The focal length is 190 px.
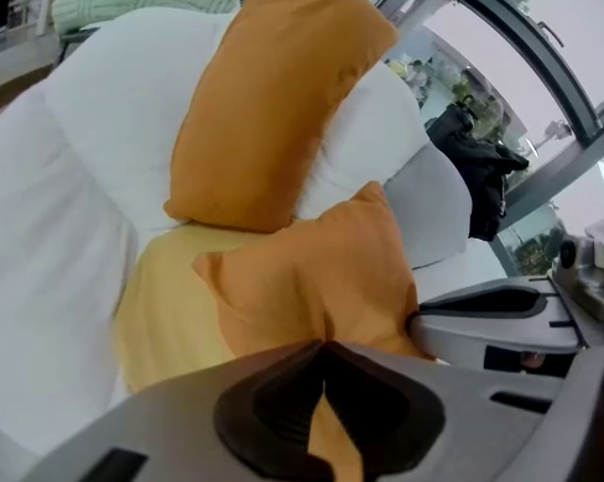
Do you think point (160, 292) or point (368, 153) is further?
point (368, 153)

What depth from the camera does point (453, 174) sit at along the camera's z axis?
320 mm

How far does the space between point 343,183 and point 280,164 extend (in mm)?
166

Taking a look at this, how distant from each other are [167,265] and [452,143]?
2.084 ft

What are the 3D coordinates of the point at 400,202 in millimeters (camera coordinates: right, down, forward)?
(197, -82, 343)

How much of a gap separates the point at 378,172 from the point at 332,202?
0.111 m

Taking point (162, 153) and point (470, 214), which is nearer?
point (162, 153)

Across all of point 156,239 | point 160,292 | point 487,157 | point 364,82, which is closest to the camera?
point 160,292

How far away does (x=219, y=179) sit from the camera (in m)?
0.227

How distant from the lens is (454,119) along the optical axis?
35.2cm

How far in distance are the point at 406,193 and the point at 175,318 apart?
43.1 centimetres

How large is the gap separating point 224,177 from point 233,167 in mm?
17

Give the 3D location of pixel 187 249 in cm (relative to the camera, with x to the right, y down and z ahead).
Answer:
(-15.7, 0.9, 24.0)

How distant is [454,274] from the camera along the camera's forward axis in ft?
1.185

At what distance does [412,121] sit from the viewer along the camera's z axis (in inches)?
12.40

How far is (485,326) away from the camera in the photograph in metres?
0.060

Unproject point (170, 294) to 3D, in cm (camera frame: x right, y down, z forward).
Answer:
(-16.2, 6.3, 20.1)

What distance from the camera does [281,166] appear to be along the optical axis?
23.3cm

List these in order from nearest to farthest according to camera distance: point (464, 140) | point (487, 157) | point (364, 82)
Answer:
point (364, 82)
point (487, 157)
point (464, 140)

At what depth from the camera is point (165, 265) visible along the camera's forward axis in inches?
8.71

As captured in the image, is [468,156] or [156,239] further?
[468,156]

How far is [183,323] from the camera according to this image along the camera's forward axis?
18.6 cm

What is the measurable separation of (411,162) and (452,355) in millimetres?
382
